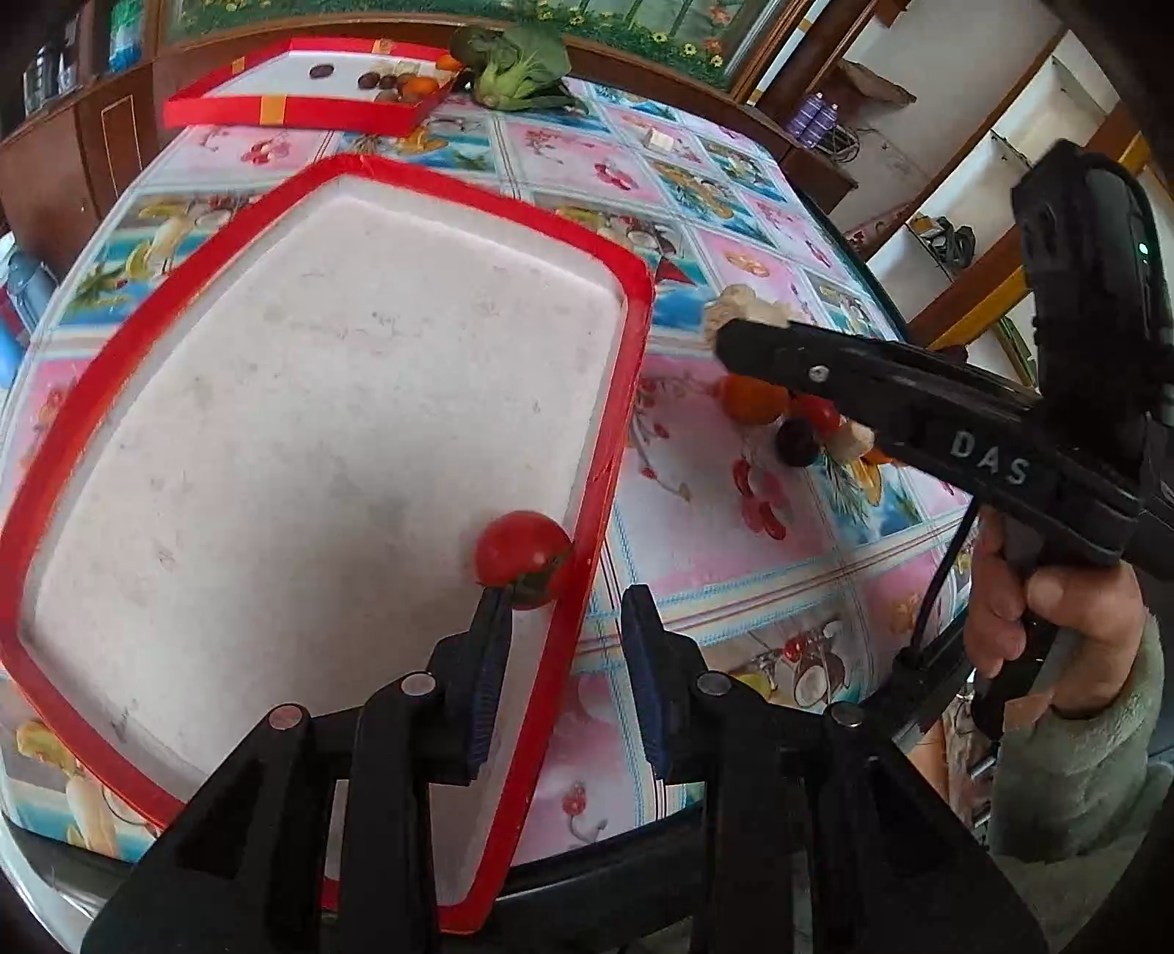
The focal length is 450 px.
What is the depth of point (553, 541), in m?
0.133
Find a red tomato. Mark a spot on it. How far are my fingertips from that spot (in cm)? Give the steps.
Where the fingertips would meet: pixel (564, 599), depth ≈ 13.1 cm
Red tomato: pixel (523, 551), depth ≈ 13.0 cm
Ahead = object depth - fingertip depth = 13.0 - 13.1 = -0.1 cm
Right of the fingertips ≈ -1.2 cm
Down from the fingertips ≈ -1.5 cm
Straight-line distance = sqrt(ahead^2 + right^2 + down^2) = sqrt((-0.1)^2 + (-1.2)^2 + (-1.5)^2) = 1.9 cm
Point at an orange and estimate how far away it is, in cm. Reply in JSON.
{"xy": [748, 398], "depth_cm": 21.7}
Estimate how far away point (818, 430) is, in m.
0.239
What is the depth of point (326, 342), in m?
0.167
